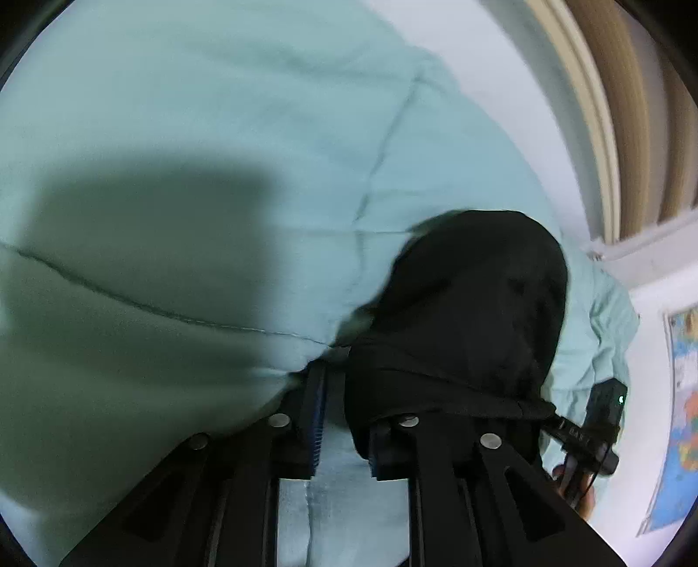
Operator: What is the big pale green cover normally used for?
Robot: It is normally used to cover a bed and keep people warm.
Operator: camera to point (325, 73) longer than camera to point (254, 100)? Write 1 for yes and 0 for no.
Robot: 1
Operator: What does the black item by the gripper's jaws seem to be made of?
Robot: Soft fabric
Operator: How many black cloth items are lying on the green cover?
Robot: There is one black cloth item on the green cover.
Operator: Which has the larger depth value, point (473, 292) or point (371, 372)?
Robot: point (473, 292)
Operator: What distance separates the pale mint-green quilted bedspread near (196, 152) from the camera?
Robot: 72 mm
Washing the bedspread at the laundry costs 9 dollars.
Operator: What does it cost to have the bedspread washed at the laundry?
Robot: 9 dollars
Operator: Point (483, 446) or the limp black fabric garment near (471, 305): which one is farther away from the camera?
Robot: the limp black fabric garment near (471, 305)
